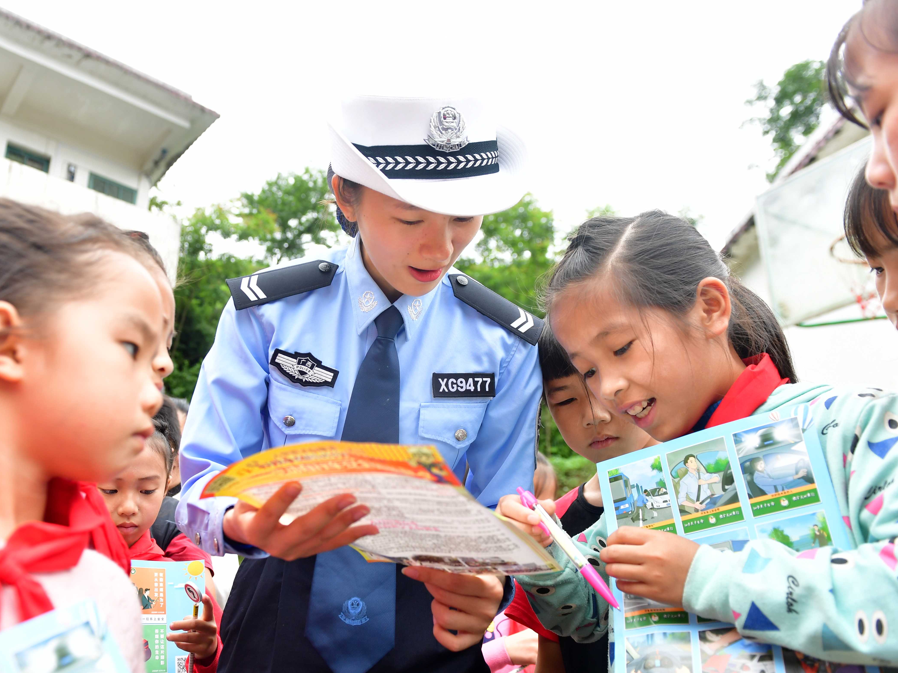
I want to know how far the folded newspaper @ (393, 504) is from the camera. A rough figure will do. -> 101 cm.
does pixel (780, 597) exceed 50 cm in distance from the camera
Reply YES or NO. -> YES.
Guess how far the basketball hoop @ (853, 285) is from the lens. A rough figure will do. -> 475 cm.
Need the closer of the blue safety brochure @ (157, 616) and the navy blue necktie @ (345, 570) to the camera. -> The navy blue necktie.
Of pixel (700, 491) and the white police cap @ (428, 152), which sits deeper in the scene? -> The white police cap @ (428, 152).
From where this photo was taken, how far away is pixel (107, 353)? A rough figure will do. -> 97 cm.
